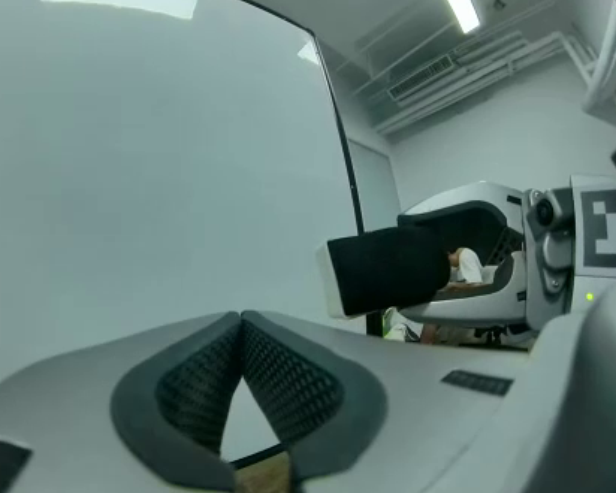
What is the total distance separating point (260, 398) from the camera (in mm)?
92

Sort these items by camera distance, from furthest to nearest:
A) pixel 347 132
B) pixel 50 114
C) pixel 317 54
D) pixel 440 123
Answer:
pixel 440 123, pixel 347 132, pixel 317 54, pixel 50 114

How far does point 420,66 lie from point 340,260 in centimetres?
363.8

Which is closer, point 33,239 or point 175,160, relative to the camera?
point 33,239

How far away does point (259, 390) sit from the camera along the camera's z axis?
0.094 m

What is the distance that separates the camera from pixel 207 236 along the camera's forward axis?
0.789 ft

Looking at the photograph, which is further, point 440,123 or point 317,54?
point 440,123

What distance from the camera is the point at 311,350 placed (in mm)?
75

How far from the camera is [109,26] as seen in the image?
0.138 meters

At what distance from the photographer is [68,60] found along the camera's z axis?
0.362ft

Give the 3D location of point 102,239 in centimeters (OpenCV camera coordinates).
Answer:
(-19.7, 0.3, 16.2)

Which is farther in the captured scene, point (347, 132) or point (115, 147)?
point (347, 132)

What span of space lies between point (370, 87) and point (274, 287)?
3.642m

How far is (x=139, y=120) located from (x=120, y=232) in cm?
13.9

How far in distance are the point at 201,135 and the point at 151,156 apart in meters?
0.073

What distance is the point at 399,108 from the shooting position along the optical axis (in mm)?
2915

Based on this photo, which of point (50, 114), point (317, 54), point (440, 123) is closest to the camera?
point (50, 114)

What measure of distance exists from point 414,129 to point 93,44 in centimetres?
396.7

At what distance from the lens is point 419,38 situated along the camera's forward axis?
6.884ft

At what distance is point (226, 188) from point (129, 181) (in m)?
0.118

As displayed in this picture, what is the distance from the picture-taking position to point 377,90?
9.739 ft

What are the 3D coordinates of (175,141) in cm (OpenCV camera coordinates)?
(-15.5, -12.4, 21.7)

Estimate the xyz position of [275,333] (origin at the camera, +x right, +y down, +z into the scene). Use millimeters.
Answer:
(-11, 34, 88)
